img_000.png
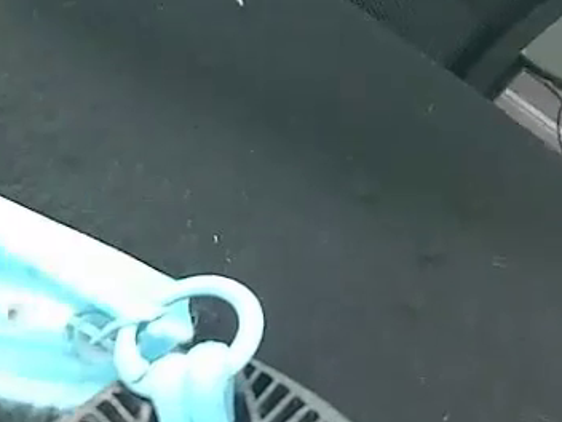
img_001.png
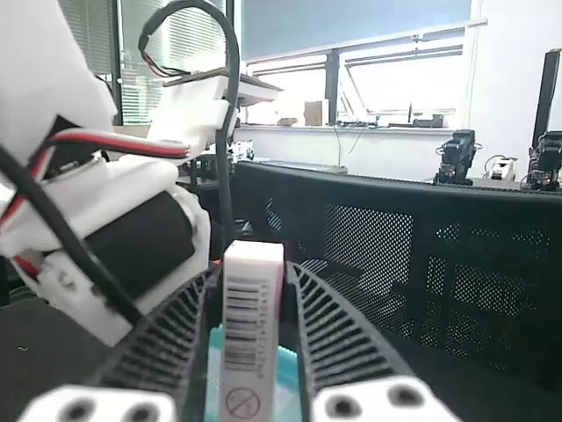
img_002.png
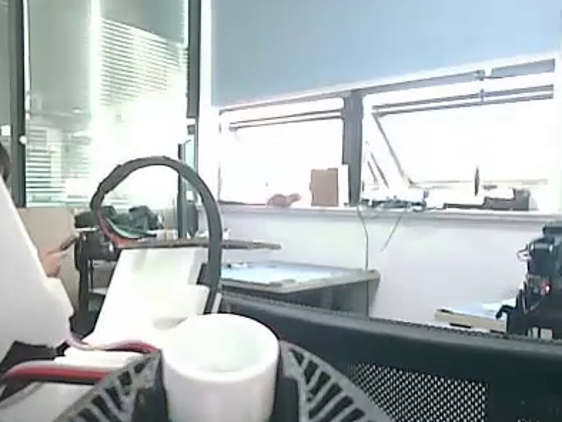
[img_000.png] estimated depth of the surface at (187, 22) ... 0.415m.
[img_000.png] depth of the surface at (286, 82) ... 0.412m.
